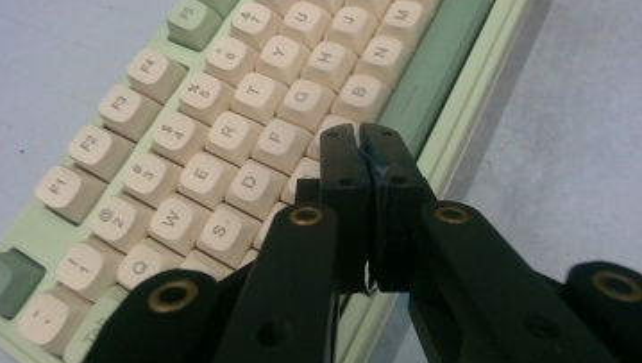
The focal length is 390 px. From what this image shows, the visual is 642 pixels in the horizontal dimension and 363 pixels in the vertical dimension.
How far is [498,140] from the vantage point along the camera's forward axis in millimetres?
152

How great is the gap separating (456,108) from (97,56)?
0.670 feet

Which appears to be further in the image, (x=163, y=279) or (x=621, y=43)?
(x=621, y=43)

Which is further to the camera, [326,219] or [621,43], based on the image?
[621,43]

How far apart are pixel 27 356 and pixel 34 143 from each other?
12.3cm

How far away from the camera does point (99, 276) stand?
0.438 feet

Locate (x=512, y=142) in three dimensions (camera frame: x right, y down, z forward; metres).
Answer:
(0.076, -0.016, 0.150)

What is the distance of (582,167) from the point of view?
140 millimetres

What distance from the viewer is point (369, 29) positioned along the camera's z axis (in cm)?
15.4

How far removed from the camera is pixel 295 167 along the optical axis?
0.140 metres

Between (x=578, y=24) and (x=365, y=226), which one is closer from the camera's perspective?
(x=365, y=226)

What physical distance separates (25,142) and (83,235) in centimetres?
10.6

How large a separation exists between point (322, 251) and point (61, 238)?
126 mm

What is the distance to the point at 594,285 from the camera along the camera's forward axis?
0.060 metres

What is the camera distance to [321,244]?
70 mm

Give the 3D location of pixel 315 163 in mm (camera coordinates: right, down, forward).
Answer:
(-2, -6, 134)

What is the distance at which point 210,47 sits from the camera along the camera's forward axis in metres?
0.168

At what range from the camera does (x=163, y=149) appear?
0.483 ft

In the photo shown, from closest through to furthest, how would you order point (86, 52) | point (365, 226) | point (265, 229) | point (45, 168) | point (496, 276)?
point (496, 276) → point (365, 226) → point (265, 229) → point (45, 168) → point (86, 52)

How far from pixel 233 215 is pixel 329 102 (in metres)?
0.055

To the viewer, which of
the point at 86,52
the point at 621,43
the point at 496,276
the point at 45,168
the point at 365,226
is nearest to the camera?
the point at 496,276

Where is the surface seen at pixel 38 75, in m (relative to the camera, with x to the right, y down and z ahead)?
(-0.165, -0.062, 0.233)

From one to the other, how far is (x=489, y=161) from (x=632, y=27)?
0.282ft
